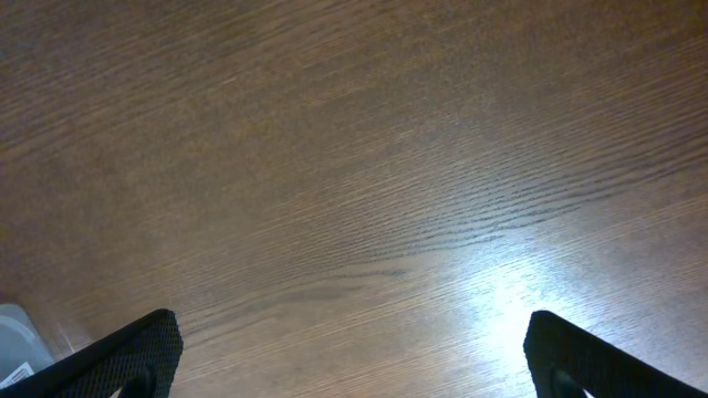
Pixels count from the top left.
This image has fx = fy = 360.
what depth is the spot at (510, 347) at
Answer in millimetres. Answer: The distance between the lens and the spot at (510, 347) is 285 mm.
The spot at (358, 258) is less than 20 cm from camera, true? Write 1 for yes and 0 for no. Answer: 0
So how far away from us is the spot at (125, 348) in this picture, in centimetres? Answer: The spot at (125, 348) appears at a camera distance of 7.3 cm.
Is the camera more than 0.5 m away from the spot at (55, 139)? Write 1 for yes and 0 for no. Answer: 0
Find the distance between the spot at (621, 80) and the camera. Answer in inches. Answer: The spot at (621, 80) lies at roughly 9.3 in from the camera.
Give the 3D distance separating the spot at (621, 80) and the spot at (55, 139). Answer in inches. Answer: The distance of the spot at (621, 80) from the spot at (55, 139) is about 15.0 in.
